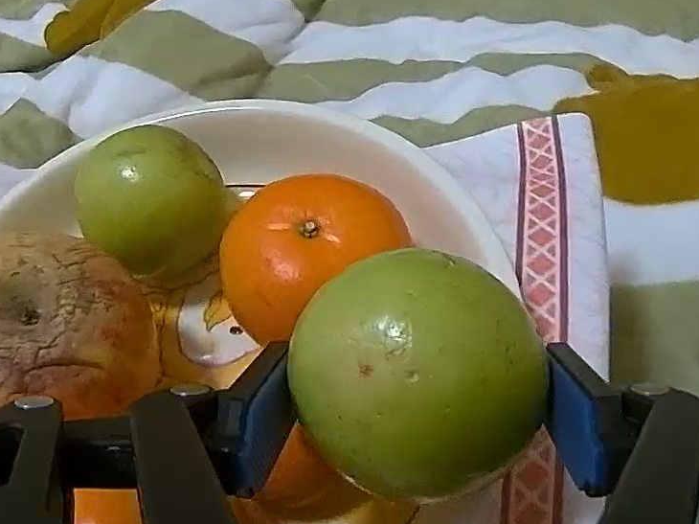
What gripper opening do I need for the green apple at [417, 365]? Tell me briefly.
43 millimeters or so.

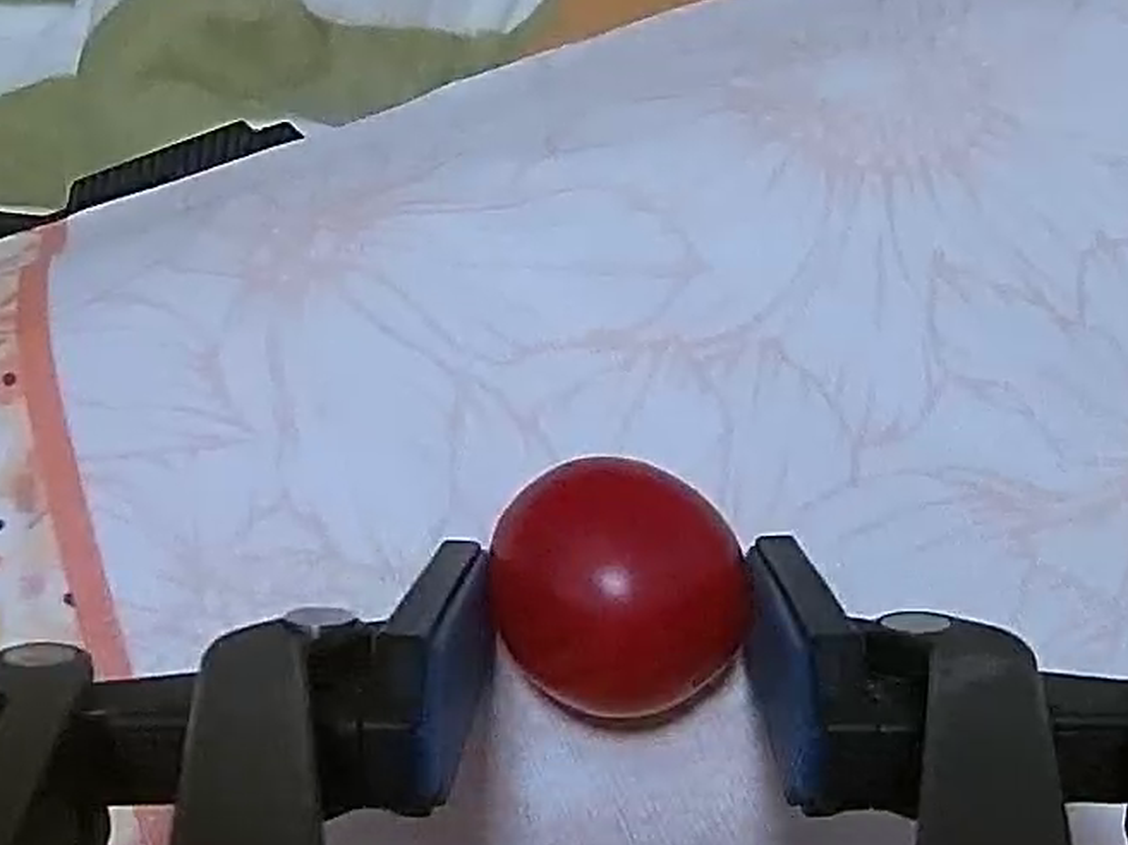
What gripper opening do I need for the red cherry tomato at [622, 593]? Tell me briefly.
32 millimeters or so.

